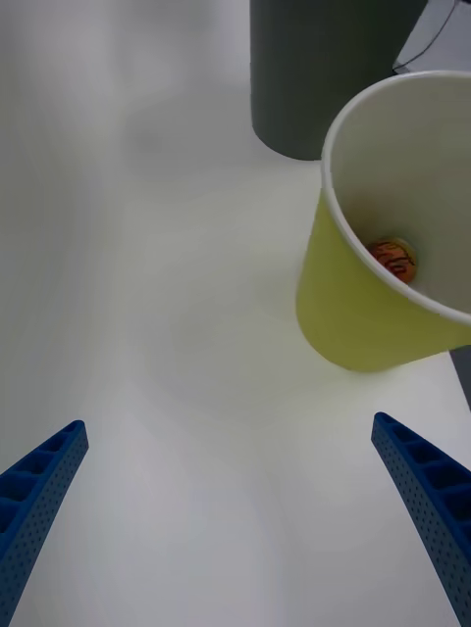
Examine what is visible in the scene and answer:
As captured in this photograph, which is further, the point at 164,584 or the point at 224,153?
the point at 224,153

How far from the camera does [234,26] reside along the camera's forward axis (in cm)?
68.3

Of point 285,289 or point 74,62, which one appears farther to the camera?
point 74,62

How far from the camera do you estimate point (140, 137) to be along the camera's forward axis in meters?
0.570

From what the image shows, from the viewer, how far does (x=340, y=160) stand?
309mm

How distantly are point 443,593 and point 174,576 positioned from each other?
0.264 meters

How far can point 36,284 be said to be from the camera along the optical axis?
0.469m

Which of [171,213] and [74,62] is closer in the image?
[171,213]

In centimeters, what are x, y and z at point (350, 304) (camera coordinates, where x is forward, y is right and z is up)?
(29.1, 9.0, 0.9)

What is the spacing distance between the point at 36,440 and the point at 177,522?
170 mm

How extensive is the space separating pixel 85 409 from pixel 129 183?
0.311 m

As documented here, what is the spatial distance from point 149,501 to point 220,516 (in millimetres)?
74

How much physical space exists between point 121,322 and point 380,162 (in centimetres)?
32.7

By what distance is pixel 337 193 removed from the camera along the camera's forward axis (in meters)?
0.352

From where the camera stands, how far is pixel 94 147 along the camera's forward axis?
557 millimetres

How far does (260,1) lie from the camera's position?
390 mm

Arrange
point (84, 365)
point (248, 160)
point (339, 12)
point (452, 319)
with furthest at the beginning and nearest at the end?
point (248, 160) → point (84, 365) → point (339, 12) → point (452, 319)

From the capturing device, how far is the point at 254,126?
57.1cm

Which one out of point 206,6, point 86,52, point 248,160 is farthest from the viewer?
point 206,6

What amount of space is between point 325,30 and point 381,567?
53.4 cm

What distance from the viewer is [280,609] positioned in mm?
365

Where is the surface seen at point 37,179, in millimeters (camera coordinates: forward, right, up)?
(527, -267, 189)

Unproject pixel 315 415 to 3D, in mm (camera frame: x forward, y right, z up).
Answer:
(432, 94, -112)
